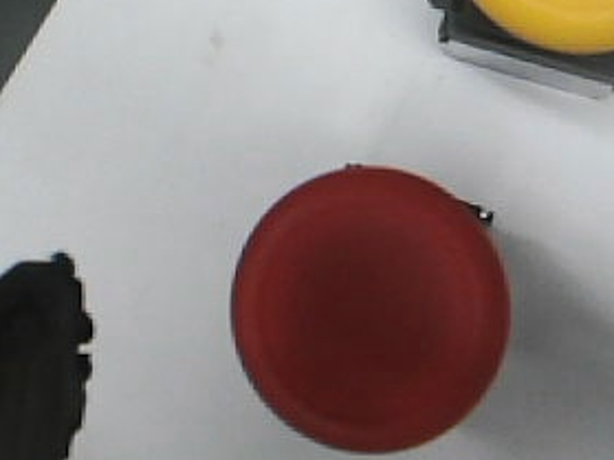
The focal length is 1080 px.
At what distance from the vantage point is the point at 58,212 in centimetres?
23.2

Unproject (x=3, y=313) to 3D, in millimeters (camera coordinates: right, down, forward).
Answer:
(-29, 8, 105)

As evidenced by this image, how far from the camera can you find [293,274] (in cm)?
15.0

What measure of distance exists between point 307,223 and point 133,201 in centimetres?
8.8

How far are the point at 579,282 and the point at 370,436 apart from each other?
0.086m

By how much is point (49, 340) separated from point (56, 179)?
0.127 meters

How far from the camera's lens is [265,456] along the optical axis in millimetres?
227

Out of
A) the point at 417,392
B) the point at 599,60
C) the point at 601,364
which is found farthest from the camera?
the point at 601,364

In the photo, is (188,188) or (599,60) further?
(188,188)

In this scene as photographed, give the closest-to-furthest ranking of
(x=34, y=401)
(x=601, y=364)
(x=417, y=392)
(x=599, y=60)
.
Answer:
(x=34, y=401) → (x=417, y=392) → (x=599, y=60) → (x=601, y=364)

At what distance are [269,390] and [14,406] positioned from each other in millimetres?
54

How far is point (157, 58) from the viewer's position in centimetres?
22.9

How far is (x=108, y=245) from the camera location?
23.0 centimetres

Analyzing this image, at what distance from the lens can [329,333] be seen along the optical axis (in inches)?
5.89

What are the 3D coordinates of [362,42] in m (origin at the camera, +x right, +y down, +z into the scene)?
(0.012, -0.039, 0.224)

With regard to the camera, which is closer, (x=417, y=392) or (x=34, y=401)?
(x=34, y=401)

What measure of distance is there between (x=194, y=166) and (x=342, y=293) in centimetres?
8.7

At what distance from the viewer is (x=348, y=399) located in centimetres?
14.9

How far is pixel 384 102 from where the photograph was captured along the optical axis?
22.3 centimetres

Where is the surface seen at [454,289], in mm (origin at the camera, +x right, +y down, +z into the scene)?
(20, 8, 147)

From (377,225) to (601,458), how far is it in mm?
96

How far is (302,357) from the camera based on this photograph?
0.150 metres
